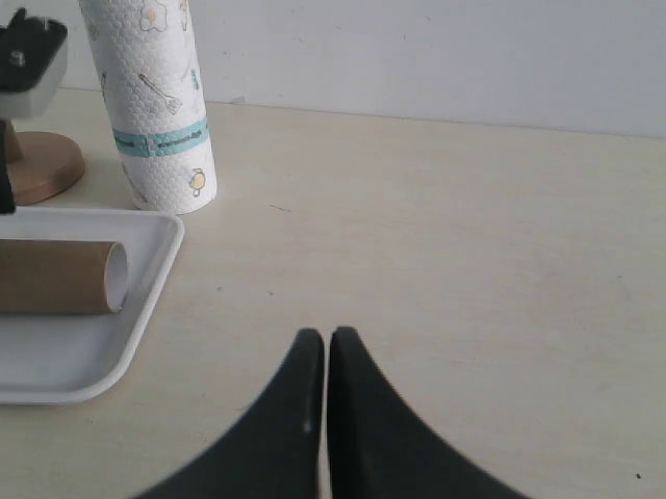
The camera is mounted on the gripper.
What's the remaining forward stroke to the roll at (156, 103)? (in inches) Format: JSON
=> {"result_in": 12.5}
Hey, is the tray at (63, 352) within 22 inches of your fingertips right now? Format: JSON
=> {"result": true}
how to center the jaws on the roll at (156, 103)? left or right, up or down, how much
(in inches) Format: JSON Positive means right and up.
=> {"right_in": -5.3, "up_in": 0.9}
